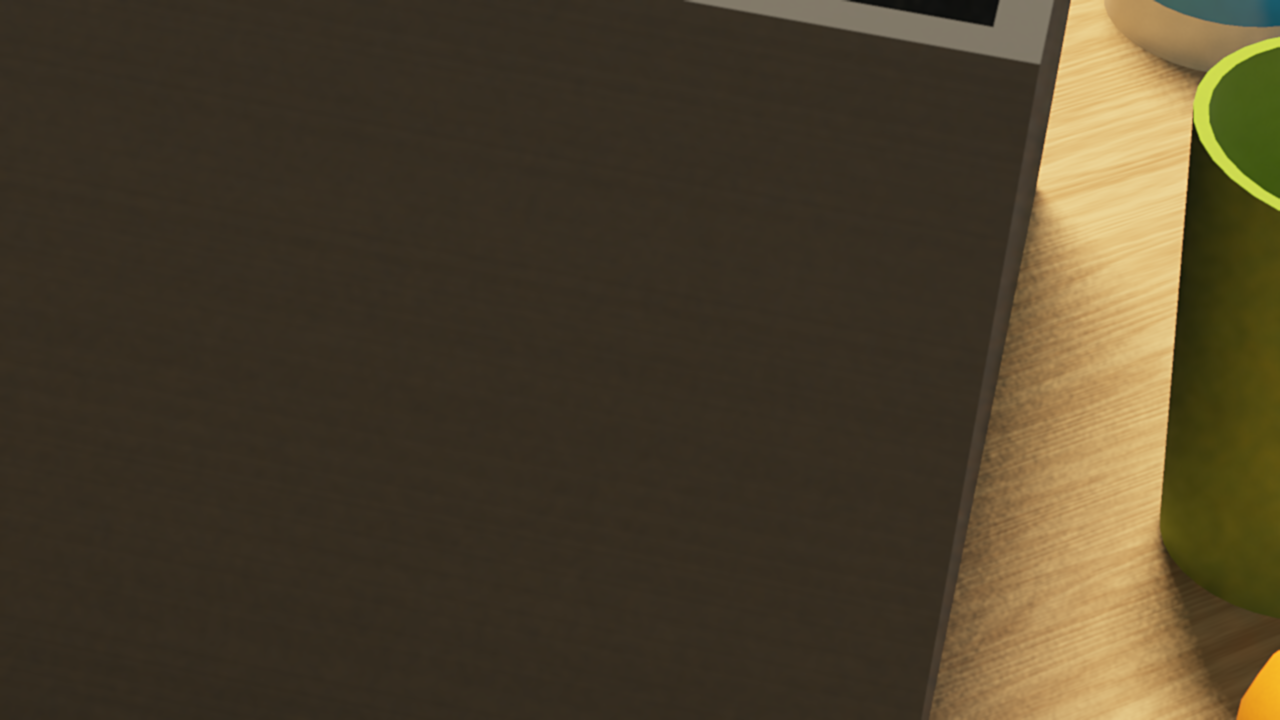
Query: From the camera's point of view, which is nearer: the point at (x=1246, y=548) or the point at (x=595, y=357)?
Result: The point at (x=595, y=357)
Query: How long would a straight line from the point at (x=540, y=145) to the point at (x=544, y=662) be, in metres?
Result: 0.103 meters
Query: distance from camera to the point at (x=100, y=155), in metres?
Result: 0.553 meters
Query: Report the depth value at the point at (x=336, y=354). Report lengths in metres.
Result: 0.566 meters
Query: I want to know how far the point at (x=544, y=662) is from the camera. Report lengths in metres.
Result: 0.596 meters
